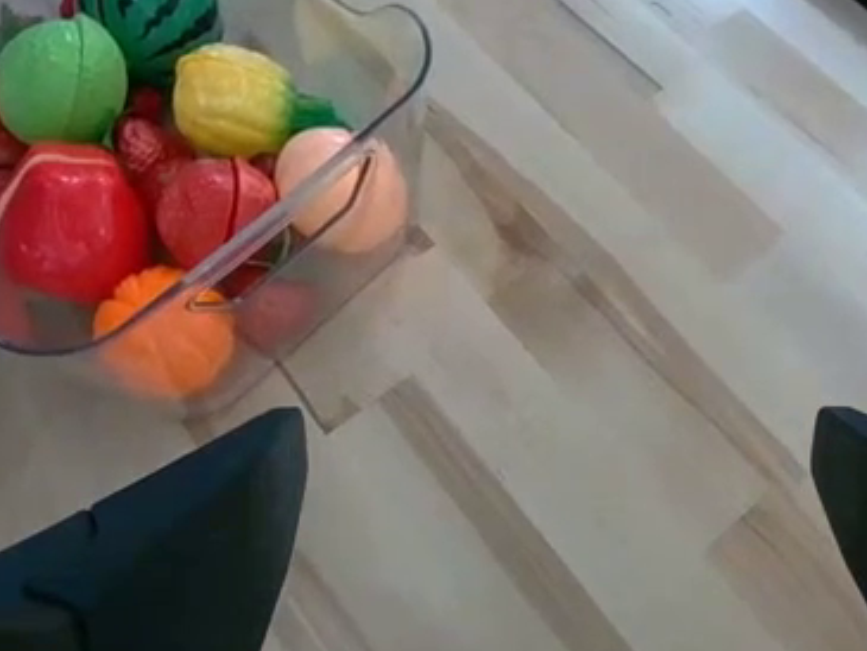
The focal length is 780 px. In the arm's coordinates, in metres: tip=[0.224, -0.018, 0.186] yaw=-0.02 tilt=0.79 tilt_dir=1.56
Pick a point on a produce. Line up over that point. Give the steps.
Produce: pixel (134, 146)
Where the gripper would land: (545, 582)
Offset right in the picture ≈ -0.174 m
Offset up in the picture ≈ 0.173 m
Picture right, in the arm's axes = (cos(yaw), sin(yaw)) = (cos(-0.02), sin(-0.02)) = (1.000, -0.020)
Picture up, in the arm's axes = (-sin(yaw), cos(yaw)) = (0.020, 1.000)
Move = offset right × picture right + offset up × picture up = -0.174 × (1.000, -0.020) + 0.173 × (0.020, 1.000) = (-0.171, 0.176) m
Target = tip + move = (0.224, -0.018) + (-0.171, 0.176) = (0.053, 0.158) m
Length of the move = √((-0.171)² + 0.176²) = 0.245 m
Lined up already (within 0.02 m)? 0.245 ≥ 0.02, so no
